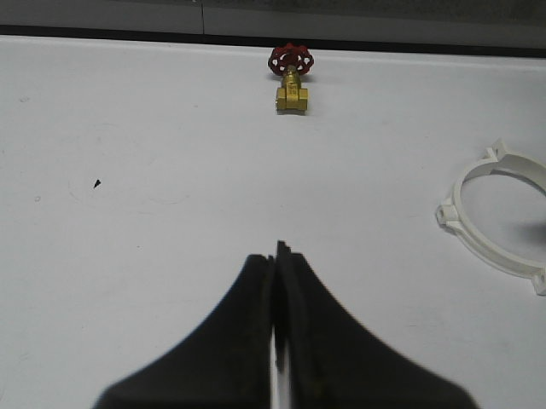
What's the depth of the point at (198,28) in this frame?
0.536 m
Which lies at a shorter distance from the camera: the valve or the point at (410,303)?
the point at (410,303)
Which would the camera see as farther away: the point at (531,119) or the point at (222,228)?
the point at (531,119)
